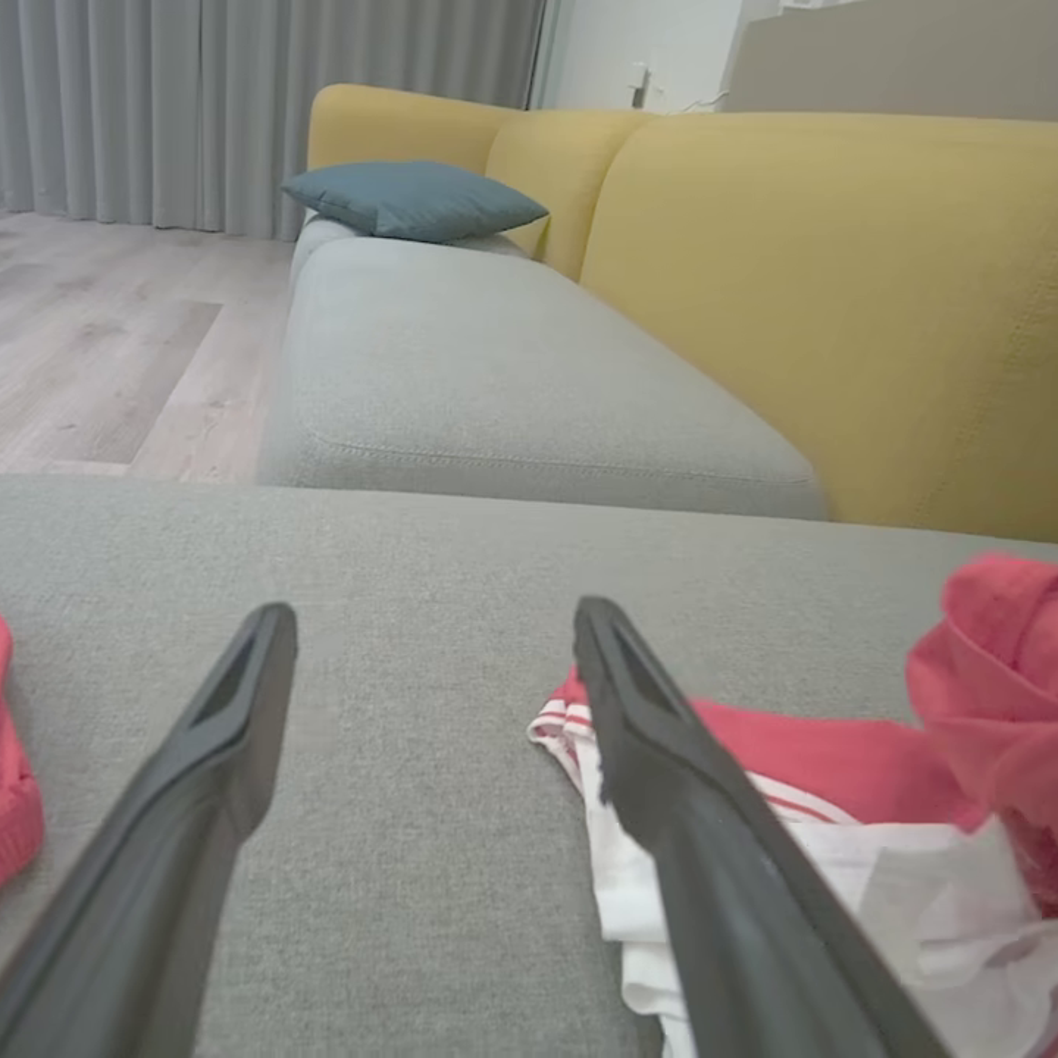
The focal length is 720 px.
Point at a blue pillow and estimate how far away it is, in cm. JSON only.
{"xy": [409, 199], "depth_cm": 158.3}
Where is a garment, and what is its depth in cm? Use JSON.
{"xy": [811, 766], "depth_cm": 25.9}
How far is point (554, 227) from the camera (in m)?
1.73
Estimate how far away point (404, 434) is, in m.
0.64
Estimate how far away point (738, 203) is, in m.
1.00
